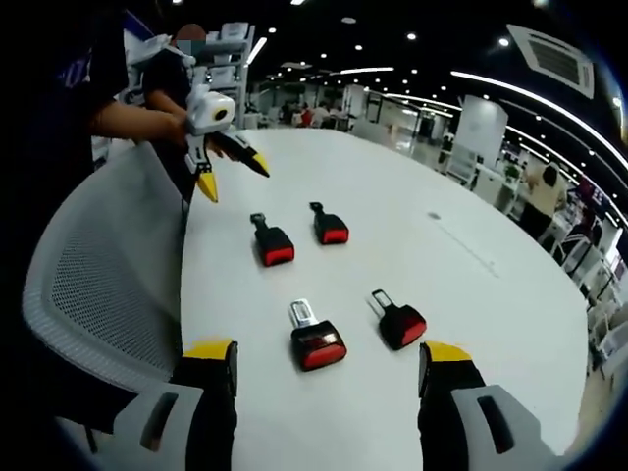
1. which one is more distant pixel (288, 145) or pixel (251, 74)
Pixel (251, 74), it's more distant.
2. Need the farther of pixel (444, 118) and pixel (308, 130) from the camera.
The farther one is pixel (444, 118).
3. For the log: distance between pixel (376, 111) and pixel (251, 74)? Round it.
My estimate is 4.2 m.
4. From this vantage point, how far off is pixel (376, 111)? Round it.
Somewhere near 5.3 m.
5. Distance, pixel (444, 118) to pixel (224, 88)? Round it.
Around 5.8 m.
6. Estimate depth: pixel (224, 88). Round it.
It's roughly 1.7 m from the lens.
